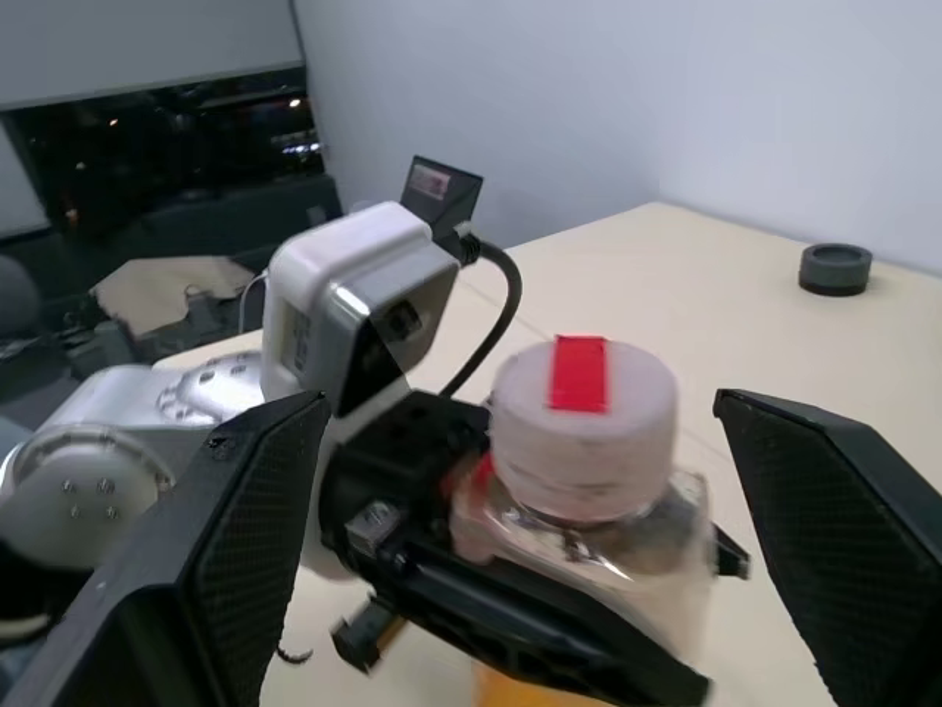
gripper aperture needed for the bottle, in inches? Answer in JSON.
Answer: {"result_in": 2.0}
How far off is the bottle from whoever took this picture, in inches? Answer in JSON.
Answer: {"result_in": 4.4}
